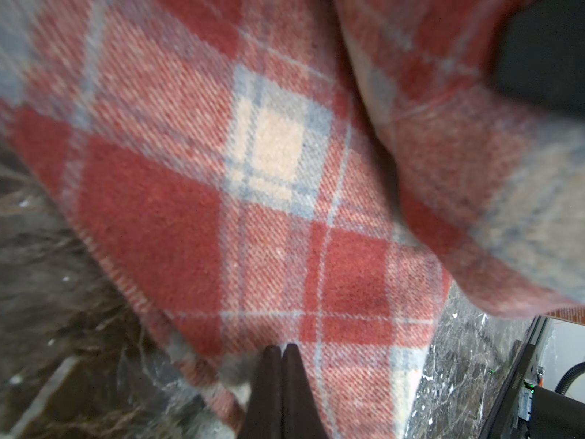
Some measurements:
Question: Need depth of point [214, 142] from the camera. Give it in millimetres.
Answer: Around 75mm.

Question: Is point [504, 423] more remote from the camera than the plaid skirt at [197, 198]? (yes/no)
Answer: Yes.

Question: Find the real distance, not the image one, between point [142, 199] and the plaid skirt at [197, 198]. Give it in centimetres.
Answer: Looks like 1.5cm.

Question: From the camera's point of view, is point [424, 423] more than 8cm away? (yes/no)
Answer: Yes.

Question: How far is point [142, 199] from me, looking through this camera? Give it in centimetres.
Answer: The depth is 6.7cm.

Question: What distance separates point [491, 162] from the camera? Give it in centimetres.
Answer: 7.1cm, roughly.

